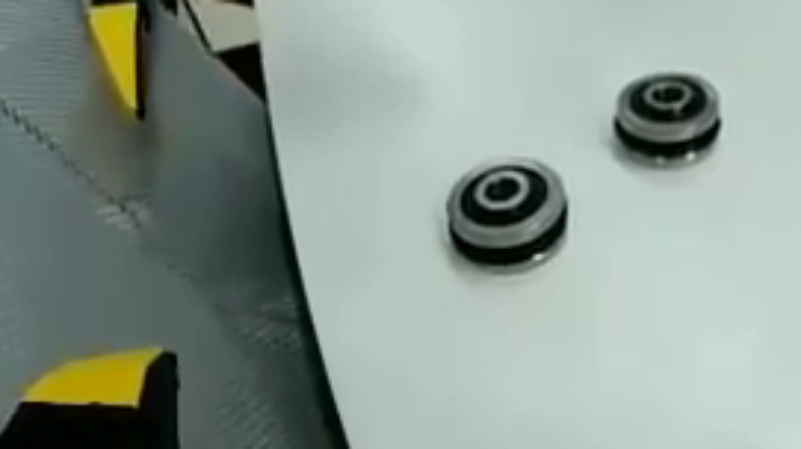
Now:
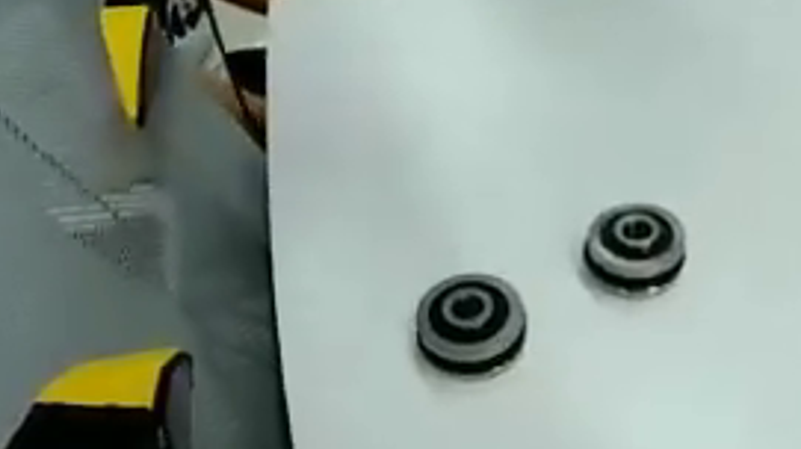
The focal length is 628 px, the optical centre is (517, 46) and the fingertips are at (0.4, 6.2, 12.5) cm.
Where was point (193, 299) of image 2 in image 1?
[197, 270]
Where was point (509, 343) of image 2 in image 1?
[549, 224]
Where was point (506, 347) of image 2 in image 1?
[547, 227]
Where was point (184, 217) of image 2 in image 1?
[185, 197]
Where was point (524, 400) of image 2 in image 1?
[567, 287]
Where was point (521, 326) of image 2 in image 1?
[562, 204]
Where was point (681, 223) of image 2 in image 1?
[712, 85]
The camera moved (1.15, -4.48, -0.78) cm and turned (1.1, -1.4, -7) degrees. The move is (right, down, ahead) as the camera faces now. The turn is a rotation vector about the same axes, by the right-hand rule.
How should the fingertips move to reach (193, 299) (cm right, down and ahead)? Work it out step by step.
Same point in image 1: (197, 270)
Lens distortion: too large to triangulate
Depth by eye ≈ 24.1 cm
Right of the camera ≈ -14.7 cm
Down from the camera ≈ 11.5 cm
Offset = (right, down, depth) − fingertips = (-14.7, 11.5, 24.1) − (0.4, 6.2, 12.5) = (-15.1, 5.3, 11.6) cm
Between the fingers? no
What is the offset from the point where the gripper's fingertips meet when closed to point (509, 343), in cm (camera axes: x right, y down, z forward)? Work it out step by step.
Same point in image 1: (549, 224)
Lens distortion: too large to triangulate
Depth by eye ≈ 21.0 cm
Right of the camera ≈ -0.3 cm
Down from the camera ≈ 10.8 cm
Offset = (right, down, depth) − fingertips = (-0.3, 10.8, 21.0) − (0.4, 6.2, 12.5) = (-0.7, 4.6, 8.5) cm
Between the fingers? no
